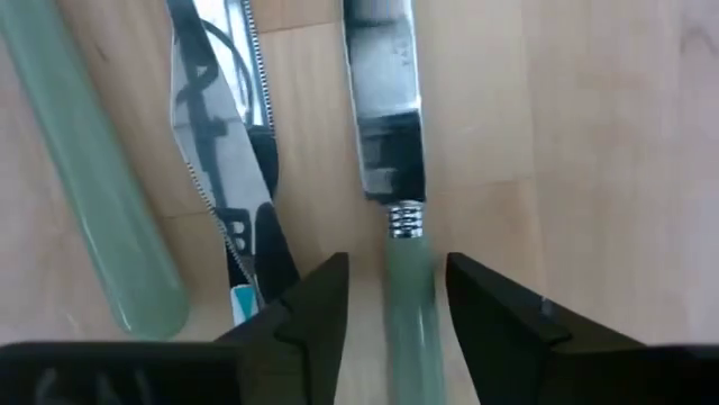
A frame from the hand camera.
true distance the serrated blade @ <215, 145> to the surface at <328, 245>: 0.041 m
line length the pale green knife handle @ <407, 311> to the surface at <66, 74>: 0.113 m
range to the serrated blade @ <215, 145>: 0.096 m
